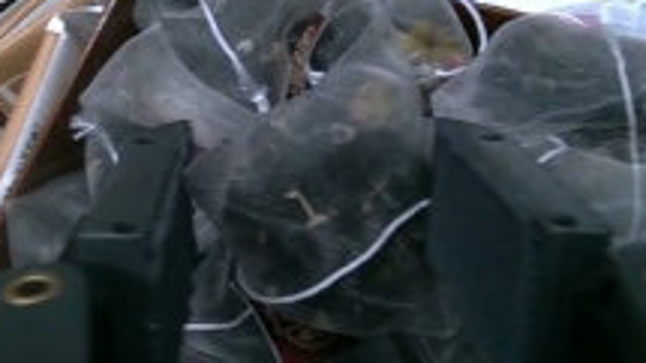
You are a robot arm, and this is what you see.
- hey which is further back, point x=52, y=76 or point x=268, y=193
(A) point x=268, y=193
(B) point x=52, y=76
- (B)
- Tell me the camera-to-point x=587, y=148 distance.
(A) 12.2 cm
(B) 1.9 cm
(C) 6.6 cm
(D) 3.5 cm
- (A)
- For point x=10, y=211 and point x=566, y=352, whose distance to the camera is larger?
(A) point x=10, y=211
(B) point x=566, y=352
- (A)
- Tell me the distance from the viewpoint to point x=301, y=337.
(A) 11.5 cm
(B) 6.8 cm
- (A)
